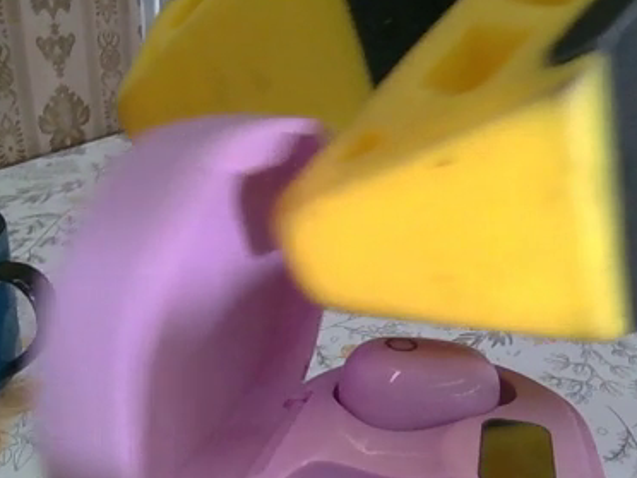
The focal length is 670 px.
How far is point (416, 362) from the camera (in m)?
0.08
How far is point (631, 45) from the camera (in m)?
0.06
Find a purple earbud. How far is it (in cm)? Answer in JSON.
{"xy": [399, 382], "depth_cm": 8.0}
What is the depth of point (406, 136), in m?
0.07
